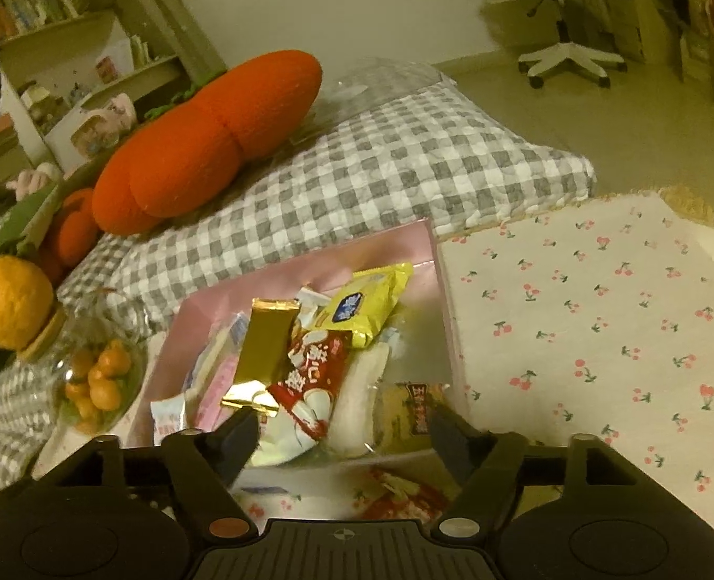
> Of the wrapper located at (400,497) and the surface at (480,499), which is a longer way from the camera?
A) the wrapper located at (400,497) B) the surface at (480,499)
A)
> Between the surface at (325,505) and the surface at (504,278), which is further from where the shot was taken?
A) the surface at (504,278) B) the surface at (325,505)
A)
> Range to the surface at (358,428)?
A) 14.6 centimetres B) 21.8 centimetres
B)
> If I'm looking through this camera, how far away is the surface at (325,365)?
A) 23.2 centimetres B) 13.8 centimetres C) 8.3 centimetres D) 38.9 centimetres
A)
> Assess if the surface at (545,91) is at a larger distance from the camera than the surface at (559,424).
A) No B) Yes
B)
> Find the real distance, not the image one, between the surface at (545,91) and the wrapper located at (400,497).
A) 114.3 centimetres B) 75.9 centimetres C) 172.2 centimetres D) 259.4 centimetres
C)
